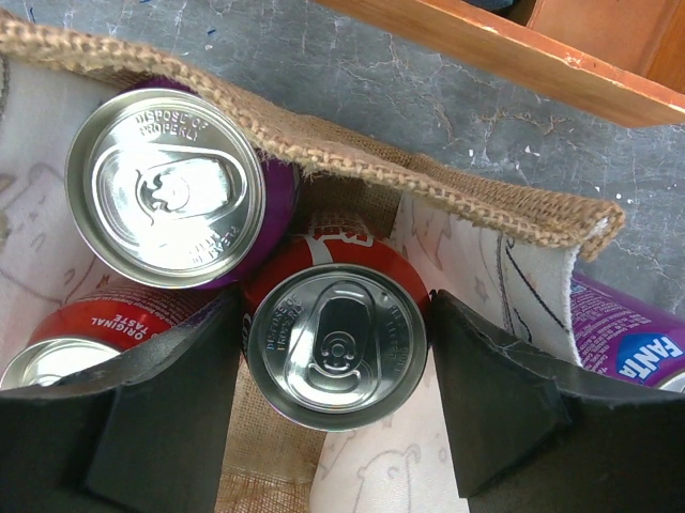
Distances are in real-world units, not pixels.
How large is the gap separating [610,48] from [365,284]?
19.7 cm

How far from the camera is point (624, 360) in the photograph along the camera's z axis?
144 millimetres

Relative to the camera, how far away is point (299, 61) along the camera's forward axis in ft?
0.693

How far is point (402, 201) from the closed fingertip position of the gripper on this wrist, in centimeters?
8.9

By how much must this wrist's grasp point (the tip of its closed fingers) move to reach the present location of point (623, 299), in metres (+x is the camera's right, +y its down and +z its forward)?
(0.121, 0.001, 0.026)

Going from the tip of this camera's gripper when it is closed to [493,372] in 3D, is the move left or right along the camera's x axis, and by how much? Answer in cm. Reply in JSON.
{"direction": "right", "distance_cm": 3.4}

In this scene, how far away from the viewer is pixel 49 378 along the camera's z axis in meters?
0.120

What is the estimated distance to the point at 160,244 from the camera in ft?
0.381

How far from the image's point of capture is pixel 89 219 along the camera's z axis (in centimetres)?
11.4

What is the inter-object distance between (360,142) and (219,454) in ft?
0.517

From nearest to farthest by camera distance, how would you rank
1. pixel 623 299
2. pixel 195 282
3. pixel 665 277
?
pixel 195 282 → pixel 623 299 → pixel 665 277

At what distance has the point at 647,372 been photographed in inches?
5.42

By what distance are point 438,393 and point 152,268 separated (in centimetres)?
10.9

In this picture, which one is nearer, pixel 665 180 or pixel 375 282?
pixel 375 282

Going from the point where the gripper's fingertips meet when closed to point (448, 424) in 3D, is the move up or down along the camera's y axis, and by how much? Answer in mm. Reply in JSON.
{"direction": "down", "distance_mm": 32}

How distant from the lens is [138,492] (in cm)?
7.2

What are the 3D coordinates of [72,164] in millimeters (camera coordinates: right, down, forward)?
(-71, -25, 108)

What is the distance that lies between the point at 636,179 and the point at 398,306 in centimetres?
19.2

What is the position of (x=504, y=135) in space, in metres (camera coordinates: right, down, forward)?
(0.087, -0.066, 0.223)

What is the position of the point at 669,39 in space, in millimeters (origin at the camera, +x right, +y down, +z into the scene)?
(162, -109, 205)

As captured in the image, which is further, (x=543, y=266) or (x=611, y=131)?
(x=611, y=131)

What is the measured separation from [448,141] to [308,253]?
13.2 cm

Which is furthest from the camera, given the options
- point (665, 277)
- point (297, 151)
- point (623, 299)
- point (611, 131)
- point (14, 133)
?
point (665, 277)

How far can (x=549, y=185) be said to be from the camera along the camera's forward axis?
230 mm

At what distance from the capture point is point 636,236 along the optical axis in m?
0.238

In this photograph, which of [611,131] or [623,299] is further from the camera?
[611,131]

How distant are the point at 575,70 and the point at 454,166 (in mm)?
70
